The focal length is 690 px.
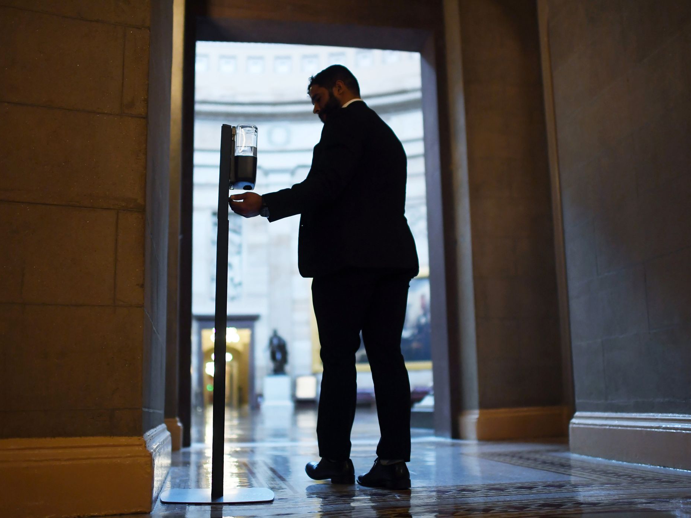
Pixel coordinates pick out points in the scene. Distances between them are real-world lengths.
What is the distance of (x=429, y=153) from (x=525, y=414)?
2578 mm

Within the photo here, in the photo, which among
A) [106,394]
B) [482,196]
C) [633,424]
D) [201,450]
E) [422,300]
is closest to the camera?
[106,394]

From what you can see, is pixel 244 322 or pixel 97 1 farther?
pixel 244 322

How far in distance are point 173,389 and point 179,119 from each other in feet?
7.10

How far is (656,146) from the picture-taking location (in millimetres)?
3511

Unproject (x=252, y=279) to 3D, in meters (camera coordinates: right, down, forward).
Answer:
(-3.26, 0.74, 24.29)

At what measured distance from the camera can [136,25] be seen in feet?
8.00

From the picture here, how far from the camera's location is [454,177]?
634 cm

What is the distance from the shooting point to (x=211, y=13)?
20.1 feet

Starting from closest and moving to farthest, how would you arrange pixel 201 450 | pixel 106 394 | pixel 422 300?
1. pixel 106 394
2. pixel 201 450
3. pixel 422 300

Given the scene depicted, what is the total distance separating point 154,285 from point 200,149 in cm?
2115

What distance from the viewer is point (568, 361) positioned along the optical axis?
19.4 feet

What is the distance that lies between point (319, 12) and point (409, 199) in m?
17.1

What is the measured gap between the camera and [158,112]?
3075mm

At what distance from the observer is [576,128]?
427 cm

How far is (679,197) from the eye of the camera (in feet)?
10.9

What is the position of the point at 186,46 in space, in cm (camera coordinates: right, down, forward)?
(-138, -184, 599)

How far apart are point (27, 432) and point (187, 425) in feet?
11.6

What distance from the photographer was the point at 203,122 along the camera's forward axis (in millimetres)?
23341

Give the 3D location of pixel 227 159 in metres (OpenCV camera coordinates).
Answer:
(-0.42, -0.36, 2.49)

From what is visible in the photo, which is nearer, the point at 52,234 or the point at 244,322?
the point at 52,234

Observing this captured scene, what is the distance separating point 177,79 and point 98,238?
3.85 m

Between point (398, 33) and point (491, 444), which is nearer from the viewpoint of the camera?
point (491, 444)
